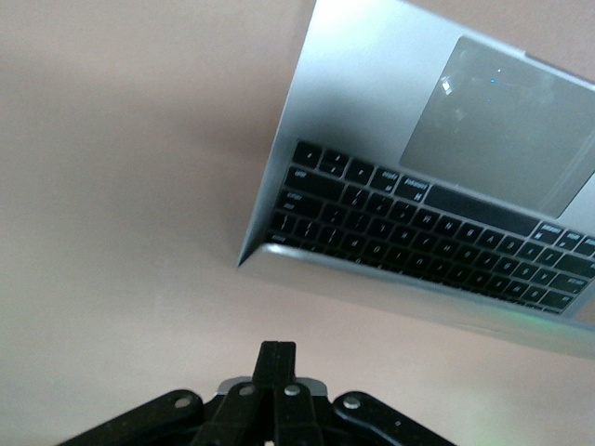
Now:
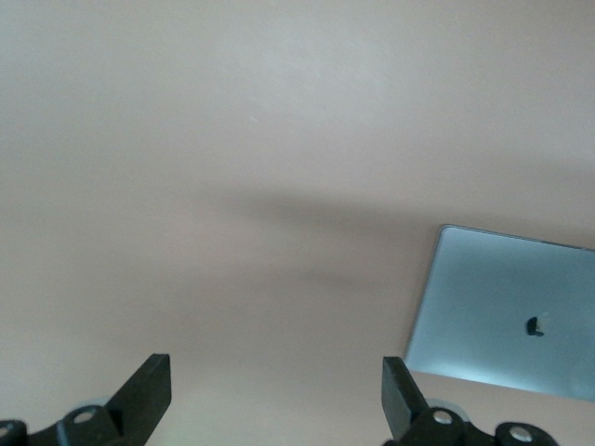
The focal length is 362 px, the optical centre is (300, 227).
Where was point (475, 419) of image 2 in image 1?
[344, 351]
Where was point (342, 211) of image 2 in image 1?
out of view
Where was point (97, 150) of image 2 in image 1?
out of view
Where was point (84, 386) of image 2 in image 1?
out of view
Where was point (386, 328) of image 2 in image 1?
[204, 198]
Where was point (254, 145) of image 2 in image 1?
out of view
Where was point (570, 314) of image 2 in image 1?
[524, 209]
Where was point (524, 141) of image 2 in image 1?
out of view
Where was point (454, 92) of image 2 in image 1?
out of view
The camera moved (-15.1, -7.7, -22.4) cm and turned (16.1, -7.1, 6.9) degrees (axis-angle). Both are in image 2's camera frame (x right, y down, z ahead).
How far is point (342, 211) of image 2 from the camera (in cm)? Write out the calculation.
Same point in image 1: out of view, so can't triangulate
Estimated depth ≈ 45.0 cm
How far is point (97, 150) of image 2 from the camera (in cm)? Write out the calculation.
Same point in image 1: out of view, so can't triangulate
Estimated depth ≈ 44.8 cm
